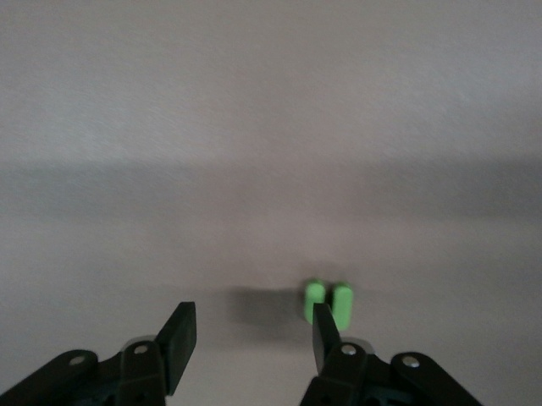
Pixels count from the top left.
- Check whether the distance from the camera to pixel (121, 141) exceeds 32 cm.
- No
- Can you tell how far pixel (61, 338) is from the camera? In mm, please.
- The camera is separated from pixel (61, 338) by 191 mm.
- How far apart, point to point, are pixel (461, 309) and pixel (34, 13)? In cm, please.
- As the crow flies, pixel (461, 309) to pixel (34, 13) is 27 cm.
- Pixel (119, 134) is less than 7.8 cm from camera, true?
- No
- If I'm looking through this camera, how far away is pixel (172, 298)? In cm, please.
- The distance between the lens and pixel (172, 298) is 18 cm.
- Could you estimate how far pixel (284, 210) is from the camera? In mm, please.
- The depth of pixel (284, 210) is 169 mm.
